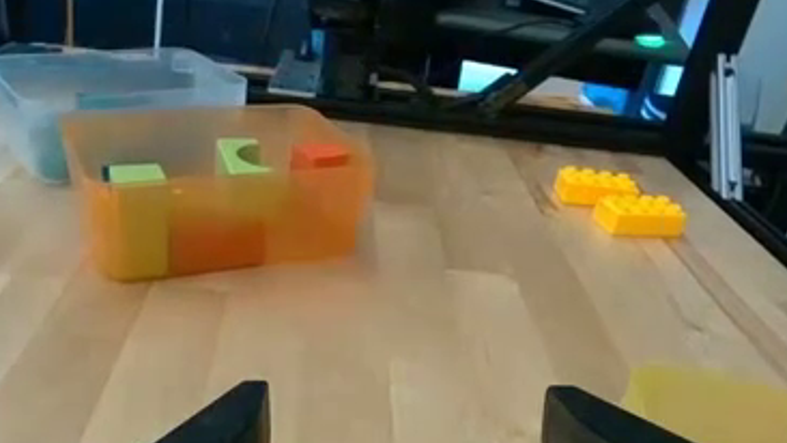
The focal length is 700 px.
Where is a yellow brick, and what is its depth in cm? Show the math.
Location: (633, 216)
Opposite edges: (594, 216), (684, 216)
Size in pixels = 684 - 594 = 90 px
True size ≈ 7.0 cm
Depth = focal length · true size / size in pixels = 700 · 7.0 / 90 = 54.4 cm
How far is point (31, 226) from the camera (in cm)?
46.9
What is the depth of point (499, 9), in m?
1.042
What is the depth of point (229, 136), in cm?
51.4
